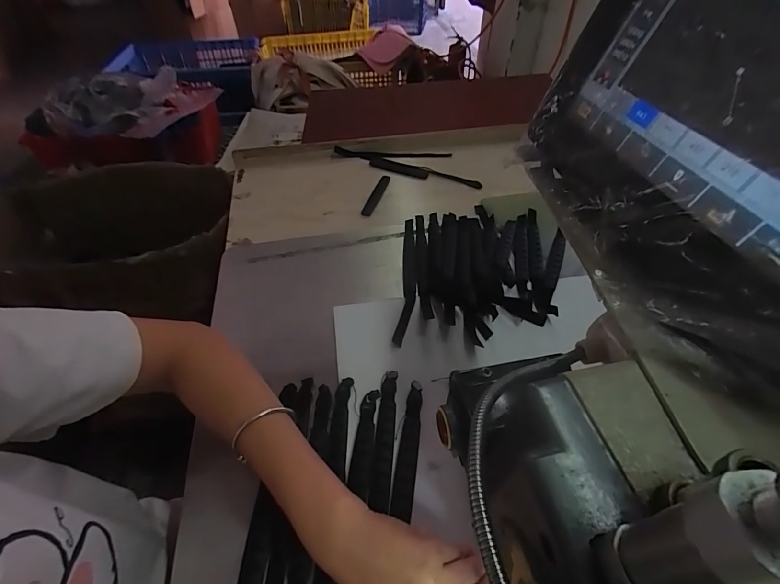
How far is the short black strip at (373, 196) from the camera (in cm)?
64.1
